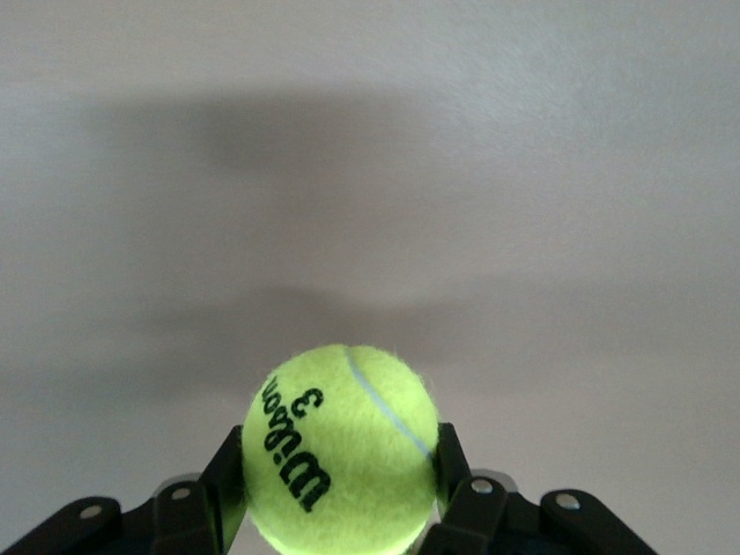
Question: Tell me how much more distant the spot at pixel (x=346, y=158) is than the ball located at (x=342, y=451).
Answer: 8.0 cm

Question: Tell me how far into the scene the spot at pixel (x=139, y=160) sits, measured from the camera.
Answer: 19.9 cm

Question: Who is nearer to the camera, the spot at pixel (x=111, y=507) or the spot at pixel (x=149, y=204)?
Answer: the spot at pixel (x=111, y=507)

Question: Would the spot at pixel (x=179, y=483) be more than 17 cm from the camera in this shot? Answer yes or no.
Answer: no

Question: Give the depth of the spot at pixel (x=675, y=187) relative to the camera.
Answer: 20.6 cm

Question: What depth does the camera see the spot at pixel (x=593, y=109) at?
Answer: 19.4 cm

